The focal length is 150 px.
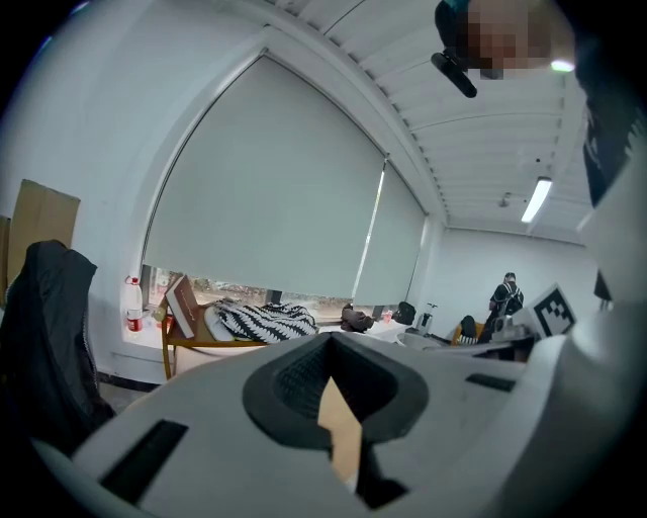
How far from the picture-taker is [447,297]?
2.787 m

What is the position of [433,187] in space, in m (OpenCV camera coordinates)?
(1.755, -1.162, 2.086)

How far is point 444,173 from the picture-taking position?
6.208ft

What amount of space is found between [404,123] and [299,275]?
6.956ft

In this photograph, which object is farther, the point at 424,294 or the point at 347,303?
the point at 424,294

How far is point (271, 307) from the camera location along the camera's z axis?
0.797m

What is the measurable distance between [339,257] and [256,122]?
4.118ft

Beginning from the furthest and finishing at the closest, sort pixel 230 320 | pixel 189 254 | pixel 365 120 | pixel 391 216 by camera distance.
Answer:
1. pixel 391 216
2. pixel 365 120
3. pixel 189 254
4. pixel 230 320

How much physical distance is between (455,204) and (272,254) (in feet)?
11.494

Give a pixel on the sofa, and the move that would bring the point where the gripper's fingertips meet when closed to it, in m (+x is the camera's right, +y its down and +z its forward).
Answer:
(253, 324), offset (-0.297, 0.208, 0.430)

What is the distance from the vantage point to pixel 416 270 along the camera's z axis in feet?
8.796

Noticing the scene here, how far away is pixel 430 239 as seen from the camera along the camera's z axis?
8.651ft

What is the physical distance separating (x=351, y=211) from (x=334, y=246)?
1.264ft

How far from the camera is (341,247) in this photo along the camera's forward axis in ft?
4.581

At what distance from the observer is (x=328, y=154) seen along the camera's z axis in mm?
1160

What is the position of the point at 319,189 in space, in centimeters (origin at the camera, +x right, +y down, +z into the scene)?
(-5.4, -55.3, 117.0)

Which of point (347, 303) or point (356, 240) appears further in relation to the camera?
point (347, 303)

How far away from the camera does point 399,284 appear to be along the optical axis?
2.357 metres
